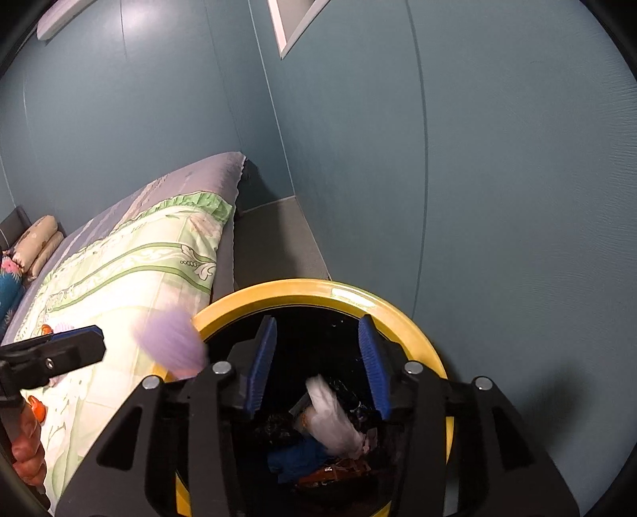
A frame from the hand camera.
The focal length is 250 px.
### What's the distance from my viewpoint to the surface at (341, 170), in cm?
43.5 centimetres

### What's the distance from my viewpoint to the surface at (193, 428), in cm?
4.9 centimetres

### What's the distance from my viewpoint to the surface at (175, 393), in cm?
6.5 centimetres

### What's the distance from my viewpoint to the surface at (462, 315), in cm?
18.5 centimetres

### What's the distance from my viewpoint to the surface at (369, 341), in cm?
9.9 centimetres

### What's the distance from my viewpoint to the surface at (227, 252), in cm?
62.7 centimetres

